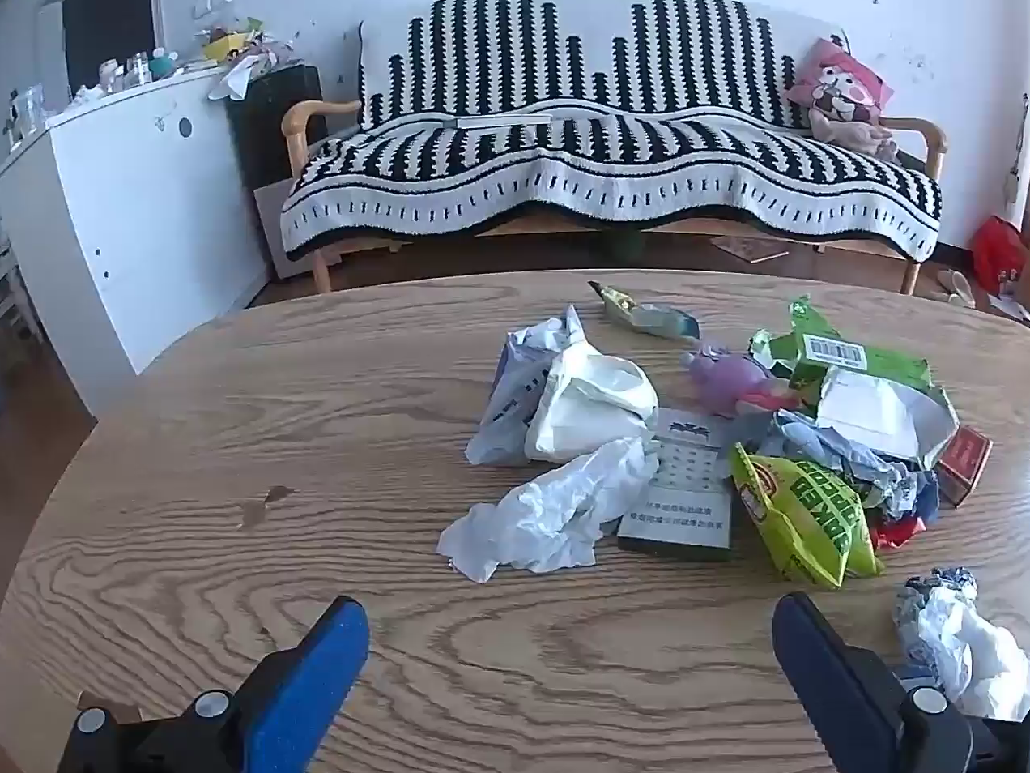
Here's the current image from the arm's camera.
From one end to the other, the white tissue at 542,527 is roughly 104mm.
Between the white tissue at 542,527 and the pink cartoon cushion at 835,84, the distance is 1618mm.
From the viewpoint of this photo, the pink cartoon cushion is 1009mm away.
